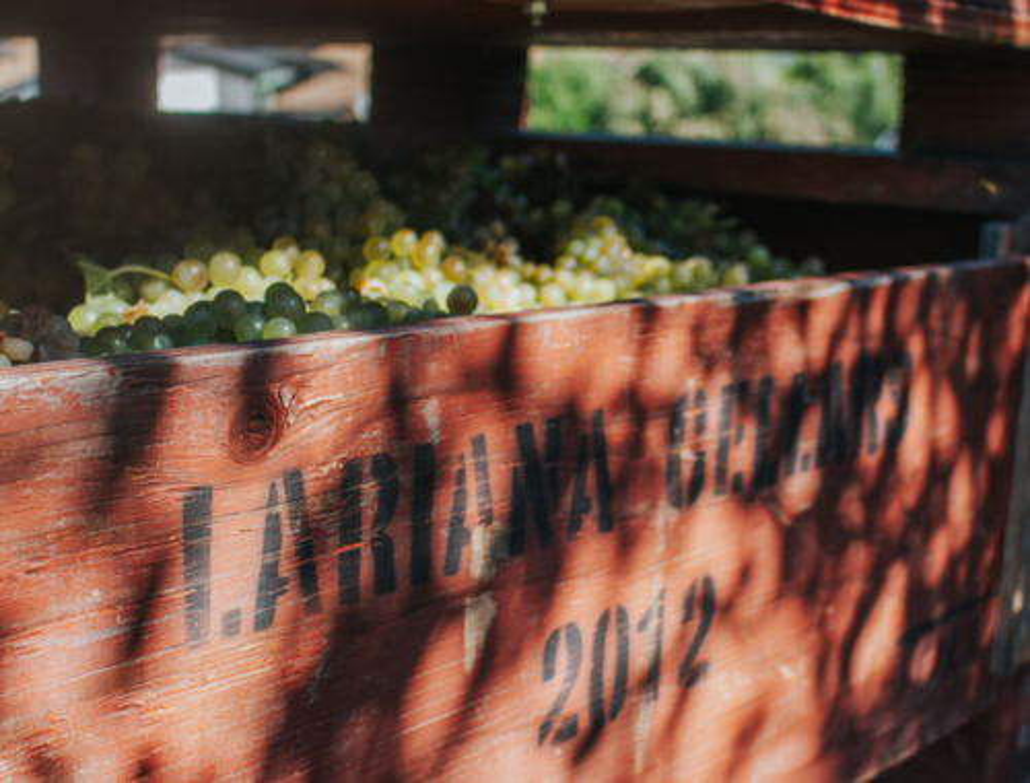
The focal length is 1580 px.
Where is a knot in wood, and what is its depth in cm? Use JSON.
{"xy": [256, 427], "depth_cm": 62.6}
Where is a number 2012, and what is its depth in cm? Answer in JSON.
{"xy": [623, 660], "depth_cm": 75.6}
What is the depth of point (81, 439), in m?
0.591
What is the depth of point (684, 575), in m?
0.779
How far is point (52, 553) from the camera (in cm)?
58.9
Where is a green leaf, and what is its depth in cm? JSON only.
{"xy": [106, 275], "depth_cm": 87.3}
